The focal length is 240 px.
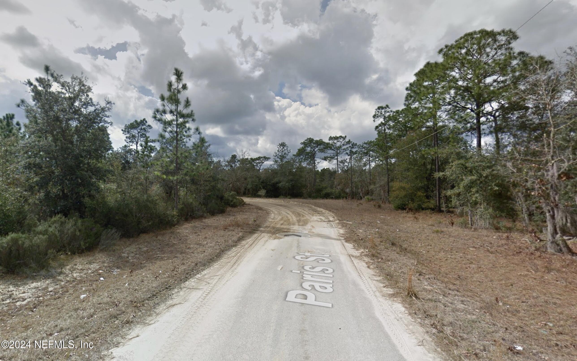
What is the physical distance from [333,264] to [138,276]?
4320 millimetres

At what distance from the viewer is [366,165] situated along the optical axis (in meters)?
38.1

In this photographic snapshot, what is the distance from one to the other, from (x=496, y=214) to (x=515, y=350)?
1137 centimetres

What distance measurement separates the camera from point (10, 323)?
319cm

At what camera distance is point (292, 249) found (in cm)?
724

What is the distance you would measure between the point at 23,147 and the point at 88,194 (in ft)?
7.75

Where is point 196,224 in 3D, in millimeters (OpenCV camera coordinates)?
(-4540, 2161, 11859)

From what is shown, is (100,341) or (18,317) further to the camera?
(18,317)

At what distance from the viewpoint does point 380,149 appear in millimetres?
28281

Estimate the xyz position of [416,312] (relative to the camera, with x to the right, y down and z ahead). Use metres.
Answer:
(1.90, 1.96, 3.56)

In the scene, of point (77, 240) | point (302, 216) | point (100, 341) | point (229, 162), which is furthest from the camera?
point (229, 162)

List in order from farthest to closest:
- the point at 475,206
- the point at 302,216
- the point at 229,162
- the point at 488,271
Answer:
the point at 229,162, the point at 302,216, the point at 475,206, the point at 488,271

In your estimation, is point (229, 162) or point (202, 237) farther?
point (229, 162)

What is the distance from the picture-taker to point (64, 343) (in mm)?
2707

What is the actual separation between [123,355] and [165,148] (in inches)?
460

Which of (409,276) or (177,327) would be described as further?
(409,276)

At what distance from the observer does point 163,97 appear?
12172mm

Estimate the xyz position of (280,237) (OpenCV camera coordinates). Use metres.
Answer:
(-0.31, 2.16, 9.03)

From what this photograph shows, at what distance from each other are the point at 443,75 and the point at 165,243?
17.6 m

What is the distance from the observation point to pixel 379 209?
21.9 metres

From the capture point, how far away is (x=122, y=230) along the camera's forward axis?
8836mm

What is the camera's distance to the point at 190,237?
8812 millimetres

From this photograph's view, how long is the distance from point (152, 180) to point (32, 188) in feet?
25.1
